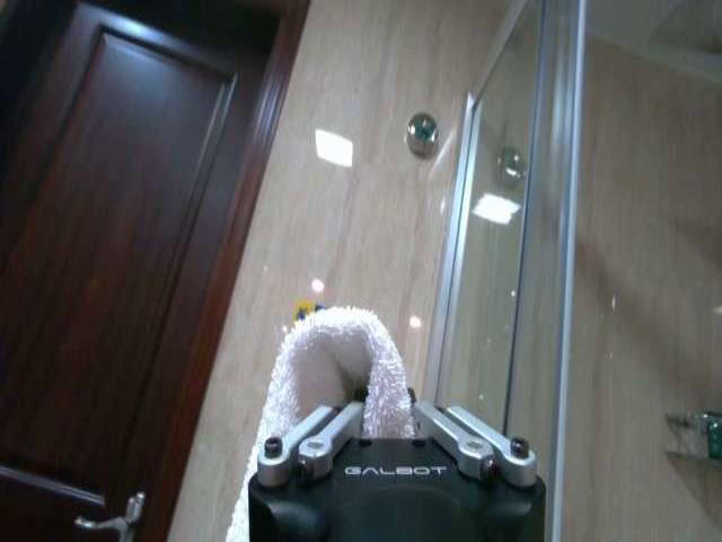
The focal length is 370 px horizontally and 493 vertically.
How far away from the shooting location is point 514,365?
21.94 inches

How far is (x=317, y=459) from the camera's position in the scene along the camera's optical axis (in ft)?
0.414

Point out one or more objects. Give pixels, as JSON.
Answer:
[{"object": "towel", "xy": [339, 361]}]

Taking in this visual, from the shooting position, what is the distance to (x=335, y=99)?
1.077 meters

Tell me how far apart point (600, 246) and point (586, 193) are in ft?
0.430

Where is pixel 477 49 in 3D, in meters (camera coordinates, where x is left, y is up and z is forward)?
(-0.365, 0.544, 1.172)

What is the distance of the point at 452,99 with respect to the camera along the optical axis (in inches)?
44.32

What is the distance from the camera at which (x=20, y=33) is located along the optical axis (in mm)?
1068

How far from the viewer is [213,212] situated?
3.506 feet

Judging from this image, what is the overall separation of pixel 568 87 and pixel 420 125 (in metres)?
0.500

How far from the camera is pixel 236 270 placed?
3.044 feet

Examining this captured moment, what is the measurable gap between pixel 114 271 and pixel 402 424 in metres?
1.097

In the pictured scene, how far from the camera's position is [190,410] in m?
0.845

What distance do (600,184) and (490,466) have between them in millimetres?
1264

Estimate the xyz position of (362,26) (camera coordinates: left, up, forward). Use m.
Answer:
(0.004, 0.579, 1.137)

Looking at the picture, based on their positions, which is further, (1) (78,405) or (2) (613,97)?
(2) (613,97)
